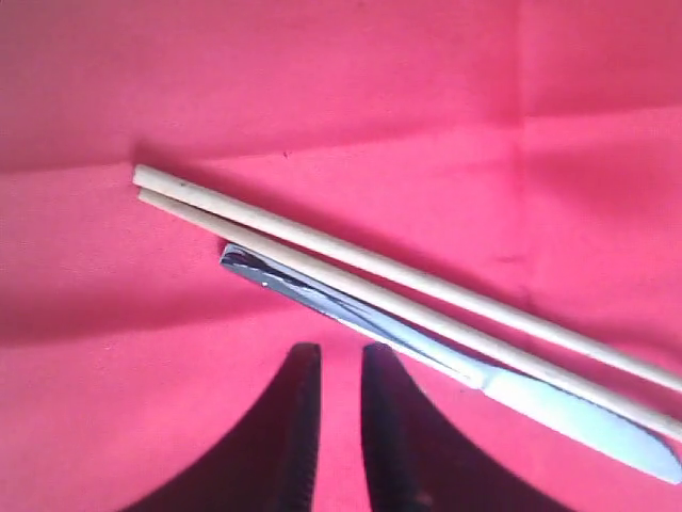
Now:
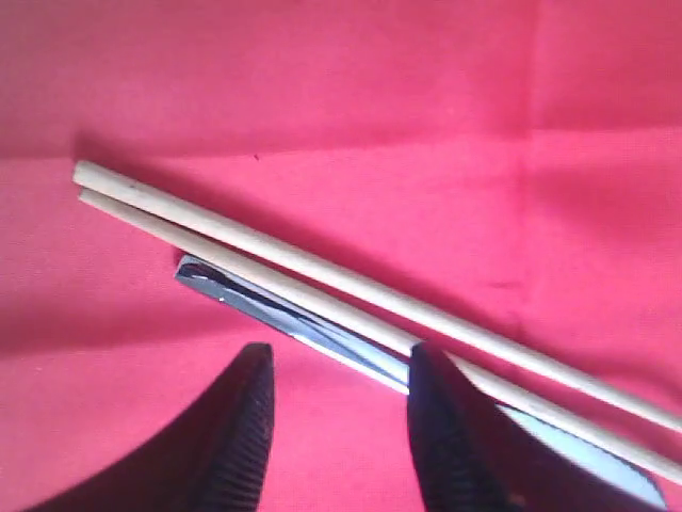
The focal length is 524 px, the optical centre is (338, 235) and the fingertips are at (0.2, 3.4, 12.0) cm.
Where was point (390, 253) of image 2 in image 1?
[406, 234]
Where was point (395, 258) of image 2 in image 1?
[411, 239]
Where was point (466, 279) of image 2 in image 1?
[476, 256]
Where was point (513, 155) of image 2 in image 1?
[508, 141]
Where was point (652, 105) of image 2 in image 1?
[634, 90]
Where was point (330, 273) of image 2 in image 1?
[354, 255]
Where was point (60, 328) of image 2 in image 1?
[123, 312]
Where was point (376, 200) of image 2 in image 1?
[390, 187]
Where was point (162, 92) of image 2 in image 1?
[203, 103]
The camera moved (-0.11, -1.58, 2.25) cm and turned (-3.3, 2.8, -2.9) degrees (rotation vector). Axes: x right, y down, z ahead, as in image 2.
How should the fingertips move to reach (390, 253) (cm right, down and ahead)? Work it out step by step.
Match in image 1: (406, 234)
Lens distortion: small
Corrected for the turn = (406, 234) rotated by (3.3, -2.8, 2.9) degrees = (381, 207)
Shift in y = 207 − 253 = -46 px
Pixels from centre = 207 − 235 = -28 px
Depth = (focal length × move down − pixels from centre × move ahead) / shift = (524 × (-1.58) − (-28) × 2.25) / (-46) = (-827.92 − (-63)) / (-46) = -764.92 / (-46) = 16.6 cm
Right of the camera = (x − centre x) × depth / focal length = (390 − 338) × 16.6 / 524 = 1.6 cm
Down from the camera = (y − centre y) × depth / focal length = (253 − 235) × 16.6 / 524 = 0.6 cm
From the fingertips = (right, down, depth) − fingertips = (1.6, 0.6, 16.6) − (0.2, 3.4, 12.0) = (1.4, -2.8, 4.6) cm
Would closing now pinch that exact spot? no
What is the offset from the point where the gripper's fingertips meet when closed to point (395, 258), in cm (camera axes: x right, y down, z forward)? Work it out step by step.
Match in image 1: (411, 239)
Lens distortion: small
Corrected for the turn = (411, 239) rotated by (3.3, -2.8, 2.9) degrees = (386, 212)
Shift in y = 212 − 258 = -46 px
Pixels from centre = 212 − 235 = -23 px
Depth = (focal length × move down − pixels from centre × move ahead) / shift = (524 × (-1.58) − (-23) × 2.25) / (-46) = (-827.92 − (-51.75)) / (-46) = -776.17 / (-46) = 16.9 cm
Right of the camera = (x − centre x) × depth / focal length = (395 − 338) × 16.9 / 524 = 1.8 cm
Down from the camera = (y − centre y) × depth / focal length = (258 − 235) × 16.9 / 524 = 0.7 cm
From the fingertips = (right, down, depth) − fingertips = (1.8, 0.7, 16.9) − (0.2, 3.4, 12.0) = (1.6, -2.7, 4.9) cm
Would closing now pinch that exact spot? no
